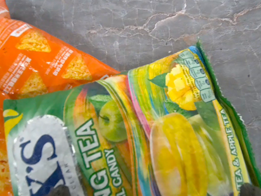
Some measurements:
Q1. For the tool to point directly at the green packet at pixel [140, 148], does it move up or down in the camera picture?
1: up
2: down
A1. 1: up

Q2. Where along the depth axis is the green packet at pixel [140, 148], counting from the camera?
1: 4 inches
2: 8 inches
3: 2 inches
4: 18 inches
A2. 1: 4 inches

